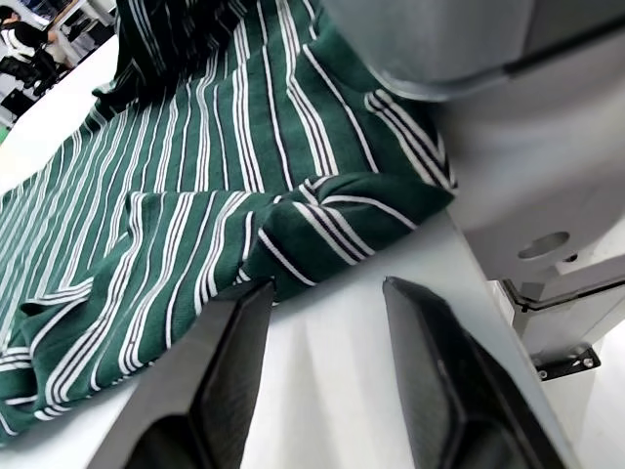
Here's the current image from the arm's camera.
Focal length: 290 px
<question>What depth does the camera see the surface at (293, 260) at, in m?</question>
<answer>0.115</answer>
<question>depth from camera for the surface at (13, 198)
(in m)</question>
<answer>0.397</answer>
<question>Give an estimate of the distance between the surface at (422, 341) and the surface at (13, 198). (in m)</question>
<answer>0.557</answer>
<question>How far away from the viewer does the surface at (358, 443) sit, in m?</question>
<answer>0.097</answer>
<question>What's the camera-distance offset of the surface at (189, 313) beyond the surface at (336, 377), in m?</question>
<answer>0.022</answer>
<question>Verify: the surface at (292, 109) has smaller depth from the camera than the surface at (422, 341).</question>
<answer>No.</answer>
